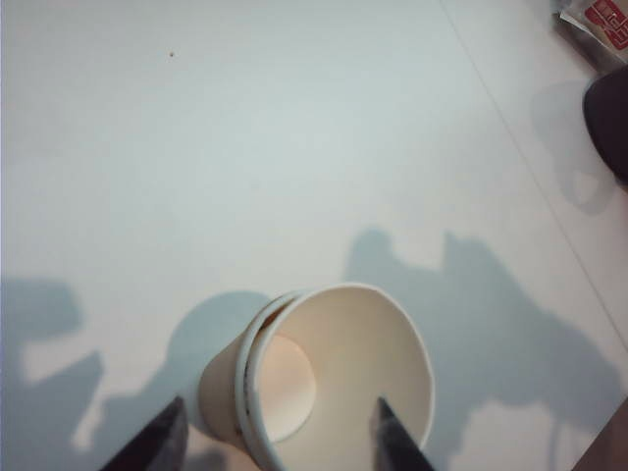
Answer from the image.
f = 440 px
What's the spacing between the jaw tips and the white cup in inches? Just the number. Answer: 7.0
